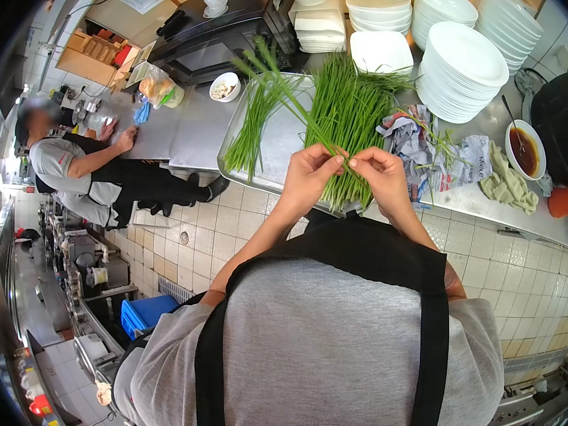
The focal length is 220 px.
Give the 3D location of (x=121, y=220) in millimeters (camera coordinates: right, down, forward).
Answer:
(-1308, 48, 1399)

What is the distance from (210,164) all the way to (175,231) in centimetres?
149.7

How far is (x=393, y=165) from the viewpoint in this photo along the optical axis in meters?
0.282

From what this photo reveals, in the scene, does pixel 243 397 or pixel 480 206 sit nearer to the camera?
pixel 243 397

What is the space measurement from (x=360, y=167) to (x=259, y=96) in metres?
0.453

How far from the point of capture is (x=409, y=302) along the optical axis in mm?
167

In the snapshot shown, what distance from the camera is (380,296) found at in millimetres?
182

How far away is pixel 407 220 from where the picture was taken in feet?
0.913

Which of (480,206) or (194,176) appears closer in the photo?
(480,206)

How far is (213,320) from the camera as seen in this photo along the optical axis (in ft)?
0.646

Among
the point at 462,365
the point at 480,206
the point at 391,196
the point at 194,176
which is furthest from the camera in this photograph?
the point at 194,176

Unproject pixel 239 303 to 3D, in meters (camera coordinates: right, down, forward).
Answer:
(-0.046, 0.091, 0.207)

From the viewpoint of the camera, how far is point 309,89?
54.9 cm

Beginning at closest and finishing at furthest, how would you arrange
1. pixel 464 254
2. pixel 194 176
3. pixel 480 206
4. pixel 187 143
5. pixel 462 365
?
1. pixel 462 365
2. pixel 480 206
3. pixel 187 143
4. pixel 464 254
5. pixel 194 176

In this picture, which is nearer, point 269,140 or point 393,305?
point 393,305

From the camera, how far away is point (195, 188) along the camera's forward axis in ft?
5.645

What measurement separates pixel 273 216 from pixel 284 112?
0.387 metres

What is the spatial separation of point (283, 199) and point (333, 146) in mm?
104

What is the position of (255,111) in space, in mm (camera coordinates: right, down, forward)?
(-87, -297, 589)

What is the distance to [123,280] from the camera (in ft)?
6.976

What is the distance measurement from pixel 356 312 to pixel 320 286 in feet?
0.146

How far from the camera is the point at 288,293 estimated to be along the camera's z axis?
207 millimetres

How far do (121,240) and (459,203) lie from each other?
11.055 feet
